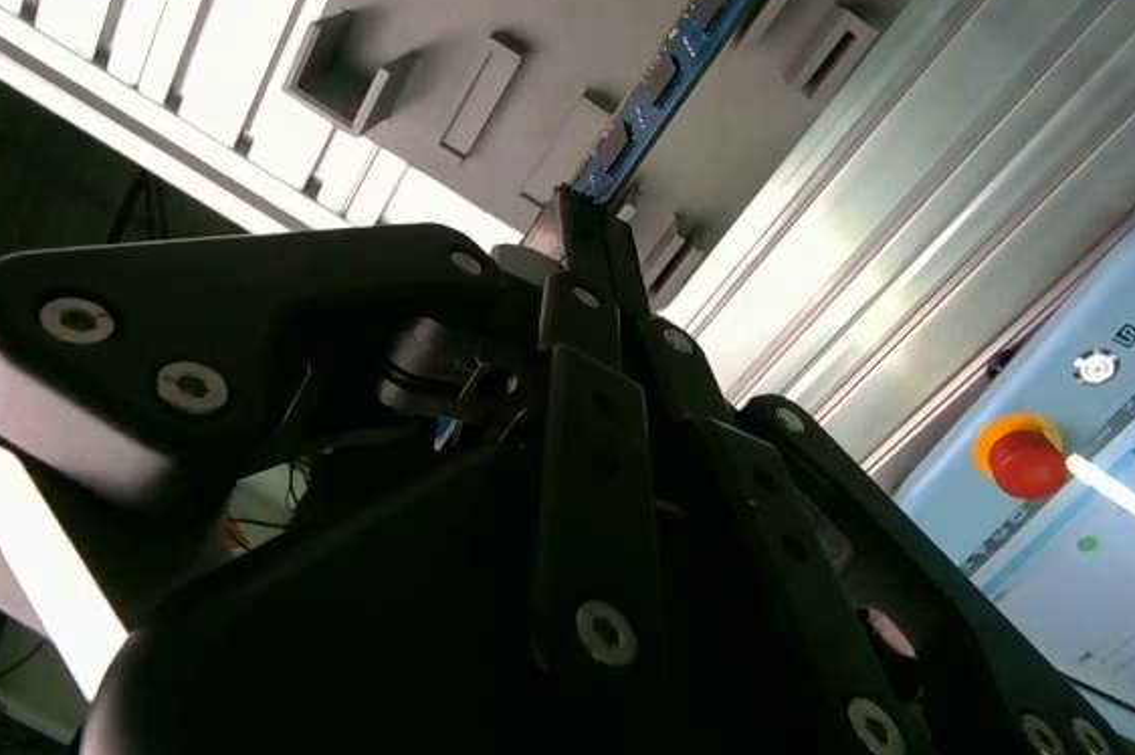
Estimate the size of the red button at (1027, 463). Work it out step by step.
Real size ~ 2.8 cm
Opposite edges: (1002, 489), (1049, 442)
Size in pixels = sqrt((1049 - 1002)**2 + (489 - 442)**2) = 66 px
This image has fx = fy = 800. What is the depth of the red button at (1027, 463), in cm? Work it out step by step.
Depth = focal length * real size / size in pixels = 800 * 2.8 / 66 = 33.9 cm
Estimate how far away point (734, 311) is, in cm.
39.1
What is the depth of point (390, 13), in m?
0.35
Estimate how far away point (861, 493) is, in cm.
11.0
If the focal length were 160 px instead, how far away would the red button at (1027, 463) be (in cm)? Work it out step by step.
Depth = focal length * real size / size in pixels = 160 * 2.8 / 66 = 6.8 cm
